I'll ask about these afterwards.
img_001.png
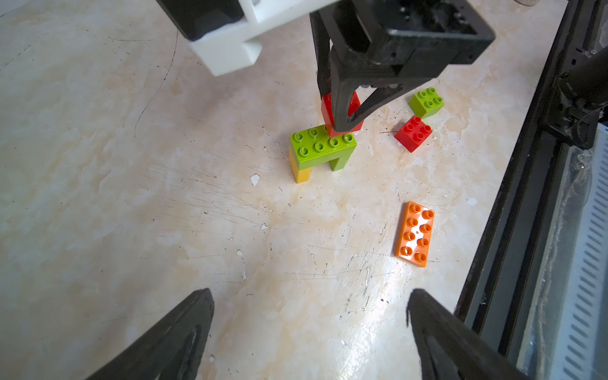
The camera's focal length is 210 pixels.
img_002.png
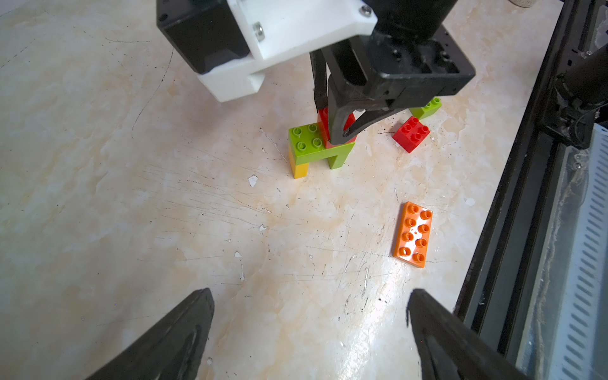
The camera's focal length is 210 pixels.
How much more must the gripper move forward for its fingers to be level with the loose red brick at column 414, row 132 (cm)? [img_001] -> 21.0
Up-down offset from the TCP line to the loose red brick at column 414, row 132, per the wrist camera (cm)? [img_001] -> 1.7 up
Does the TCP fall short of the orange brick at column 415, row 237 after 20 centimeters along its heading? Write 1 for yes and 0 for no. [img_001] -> 0
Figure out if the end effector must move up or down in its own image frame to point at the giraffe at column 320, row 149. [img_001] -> up
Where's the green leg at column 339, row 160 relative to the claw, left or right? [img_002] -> right
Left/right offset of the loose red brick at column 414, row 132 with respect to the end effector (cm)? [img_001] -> 14.0 to the right
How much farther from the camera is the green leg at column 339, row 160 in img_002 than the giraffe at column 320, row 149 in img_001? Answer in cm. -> 3.9
